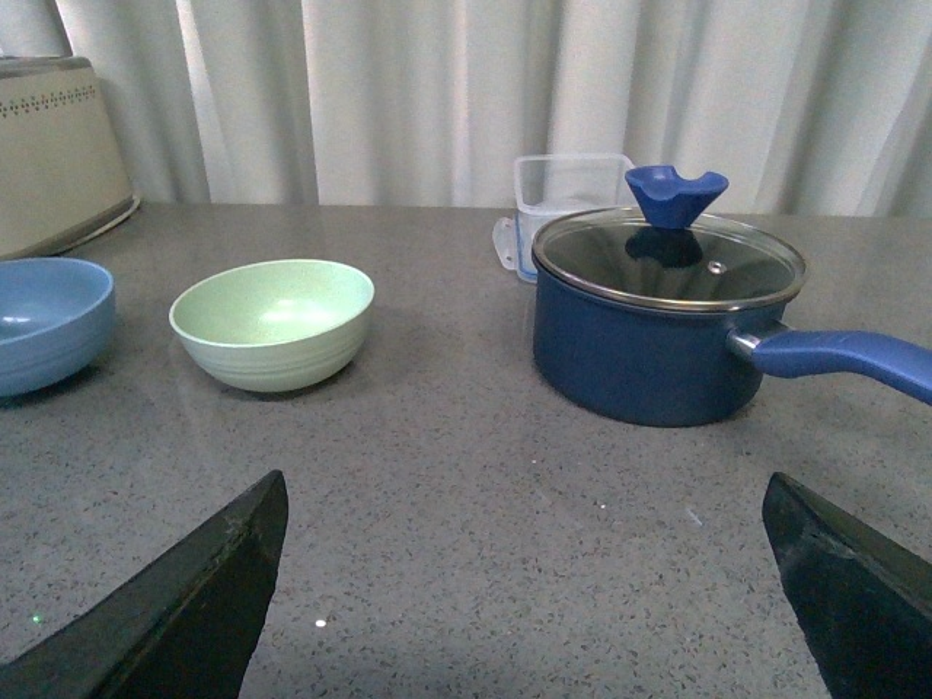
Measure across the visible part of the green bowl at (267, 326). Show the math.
True size ≈ 12.5 cm
Edges: (172, 325), (369, 325)
Size in pixels = 369 - 172 = 197 px
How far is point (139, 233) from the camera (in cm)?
68.4
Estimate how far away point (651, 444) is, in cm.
35.0
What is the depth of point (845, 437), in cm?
35.5
